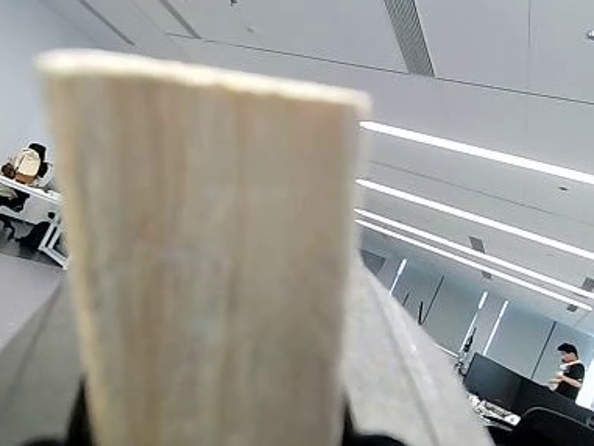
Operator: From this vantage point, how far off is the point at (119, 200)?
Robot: around 5.0 centimetres
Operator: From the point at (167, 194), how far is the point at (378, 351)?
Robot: around 3.6 centimetres
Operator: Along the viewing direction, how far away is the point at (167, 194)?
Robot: around 5.0 centimetres
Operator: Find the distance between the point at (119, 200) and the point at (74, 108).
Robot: around 1.1 centimetres
